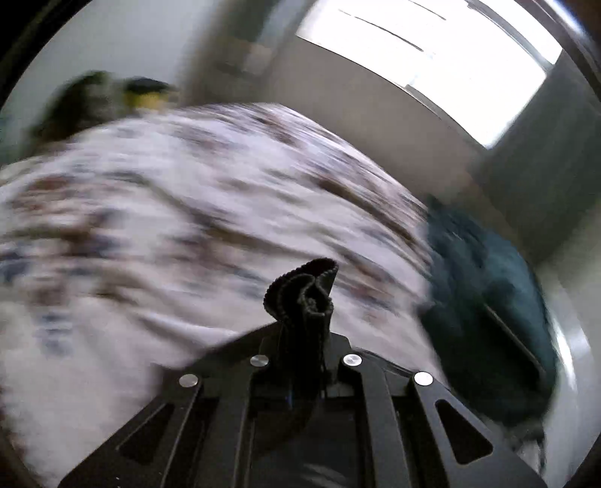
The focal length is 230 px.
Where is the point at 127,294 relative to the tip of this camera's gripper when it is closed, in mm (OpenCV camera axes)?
(-221, 16, 95)

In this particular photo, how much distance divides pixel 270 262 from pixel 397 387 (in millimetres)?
328

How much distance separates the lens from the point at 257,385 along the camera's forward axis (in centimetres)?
7.0

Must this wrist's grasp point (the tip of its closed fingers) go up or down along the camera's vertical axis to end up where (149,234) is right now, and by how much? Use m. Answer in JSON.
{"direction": "up", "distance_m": 0.065}

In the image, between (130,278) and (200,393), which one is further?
(130,278)

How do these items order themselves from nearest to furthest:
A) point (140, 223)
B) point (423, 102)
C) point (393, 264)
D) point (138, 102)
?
1. point (140, 223)
2. point (393, 264)
3. point (138, 102)
4. point (423, 102)

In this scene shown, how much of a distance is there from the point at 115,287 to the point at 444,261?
81.3 cm

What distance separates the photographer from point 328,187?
2.108 ft

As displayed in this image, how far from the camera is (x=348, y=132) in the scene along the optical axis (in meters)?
1.340

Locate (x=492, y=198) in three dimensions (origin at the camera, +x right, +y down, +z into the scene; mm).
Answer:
(1152, -341, 1006)

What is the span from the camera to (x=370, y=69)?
1061mm

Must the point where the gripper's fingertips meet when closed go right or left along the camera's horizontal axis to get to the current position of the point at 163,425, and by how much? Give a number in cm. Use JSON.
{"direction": "left", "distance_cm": 4.1}

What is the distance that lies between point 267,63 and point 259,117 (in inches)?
40.51

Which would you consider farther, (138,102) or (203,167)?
(138,102)

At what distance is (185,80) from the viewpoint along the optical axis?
1.191 metres

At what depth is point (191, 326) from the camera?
0.820 feet

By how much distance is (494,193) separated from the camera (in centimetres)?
98.6

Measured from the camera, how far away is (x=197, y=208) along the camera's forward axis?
370mm

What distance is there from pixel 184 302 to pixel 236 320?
7.4cm

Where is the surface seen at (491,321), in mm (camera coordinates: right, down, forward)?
(477, 168, 417)

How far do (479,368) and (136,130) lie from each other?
1069mm

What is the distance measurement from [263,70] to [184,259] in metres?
1.767

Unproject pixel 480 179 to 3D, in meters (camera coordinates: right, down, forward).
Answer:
(1.056, -0.444, 1.002)

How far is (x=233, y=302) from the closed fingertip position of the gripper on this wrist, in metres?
0.201

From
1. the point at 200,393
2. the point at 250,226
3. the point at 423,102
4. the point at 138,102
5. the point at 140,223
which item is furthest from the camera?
the point at 423,102

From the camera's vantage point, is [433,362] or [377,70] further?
[377,70]

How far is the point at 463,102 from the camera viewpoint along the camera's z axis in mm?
964
